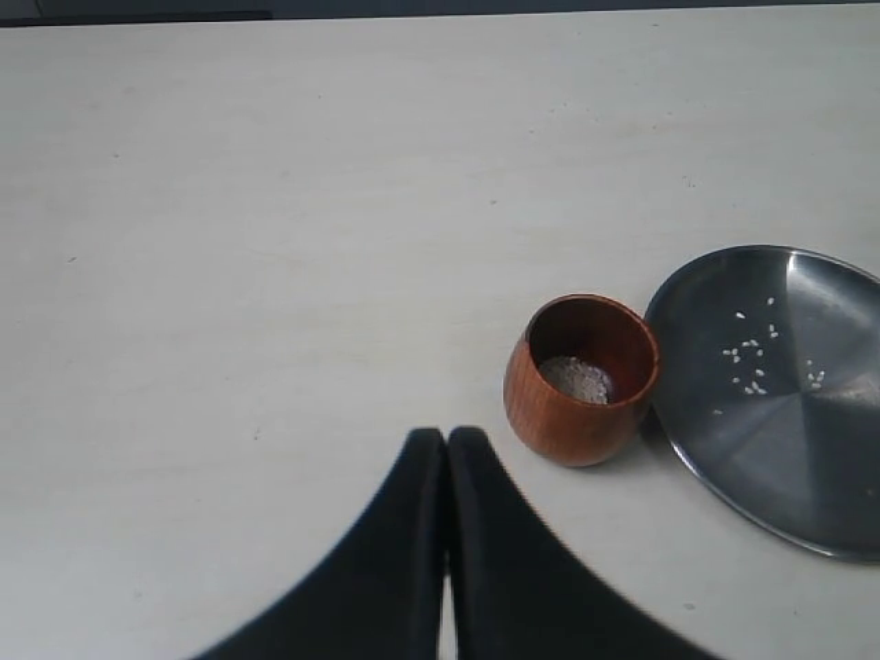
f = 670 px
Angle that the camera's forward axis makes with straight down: 32°
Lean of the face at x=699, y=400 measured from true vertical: 79°
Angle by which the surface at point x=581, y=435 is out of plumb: 5°
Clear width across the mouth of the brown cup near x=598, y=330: 64 mm
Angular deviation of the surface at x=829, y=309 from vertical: 72°
